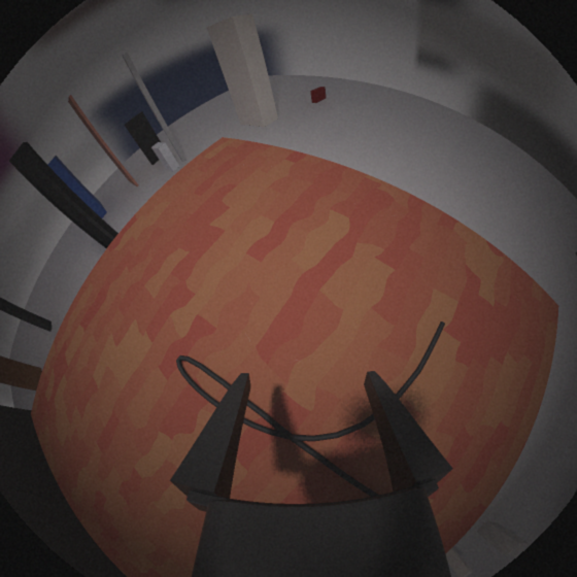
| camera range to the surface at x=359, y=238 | 235 millimeters |
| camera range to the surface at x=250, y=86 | 1610 millimeters |
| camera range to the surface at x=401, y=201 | 248 millimeters |
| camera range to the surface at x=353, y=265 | 223 millimeters |
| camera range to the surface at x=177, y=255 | 270 millimeters |
